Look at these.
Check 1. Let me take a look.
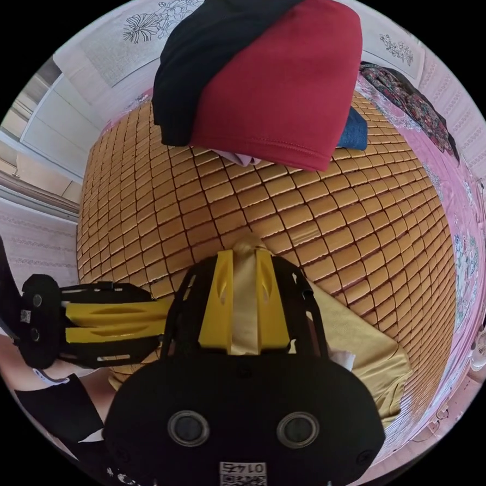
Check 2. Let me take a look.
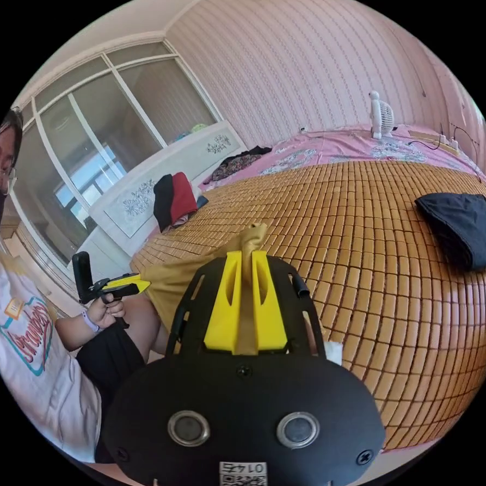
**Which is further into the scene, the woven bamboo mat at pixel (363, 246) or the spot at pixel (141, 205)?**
The spot at pixel (141, 205).

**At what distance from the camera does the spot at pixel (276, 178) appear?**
687 mm.

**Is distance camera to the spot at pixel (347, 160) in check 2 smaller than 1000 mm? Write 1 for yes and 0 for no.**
1

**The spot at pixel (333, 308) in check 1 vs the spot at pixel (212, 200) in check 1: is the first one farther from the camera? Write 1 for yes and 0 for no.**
0

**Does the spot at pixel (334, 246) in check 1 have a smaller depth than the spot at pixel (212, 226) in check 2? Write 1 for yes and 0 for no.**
1

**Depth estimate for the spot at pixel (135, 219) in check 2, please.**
1072 mm.

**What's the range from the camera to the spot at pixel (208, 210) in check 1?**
192 mm.

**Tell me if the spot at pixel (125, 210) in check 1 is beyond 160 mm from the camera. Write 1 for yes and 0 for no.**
1

